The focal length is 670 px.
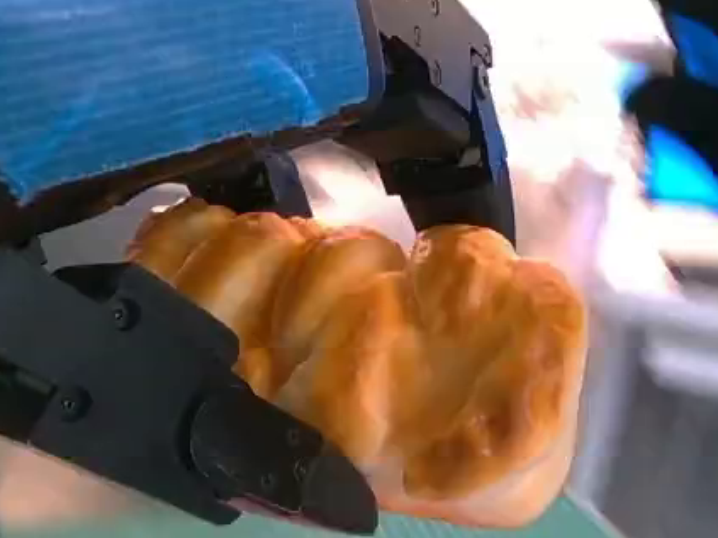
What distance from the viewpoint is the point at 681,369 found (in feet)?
3.124

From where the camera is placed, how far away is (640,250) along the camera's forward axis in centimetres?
115.5

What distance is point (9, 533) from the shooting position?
0.401 m

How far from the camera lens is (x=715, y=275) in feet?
3.378

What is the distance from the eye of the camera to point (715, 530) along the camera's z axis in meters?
0.967

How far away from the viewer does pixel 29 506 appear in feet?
1.403

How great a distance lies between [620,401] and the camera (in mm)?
1004
